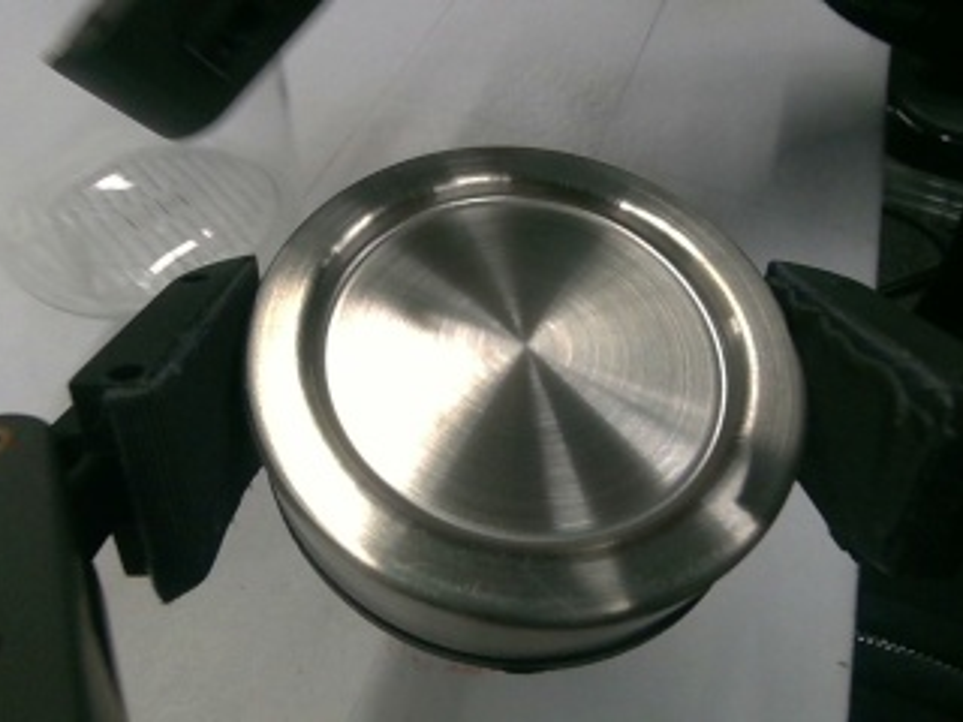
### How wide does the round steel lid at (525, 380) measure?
0.071m.

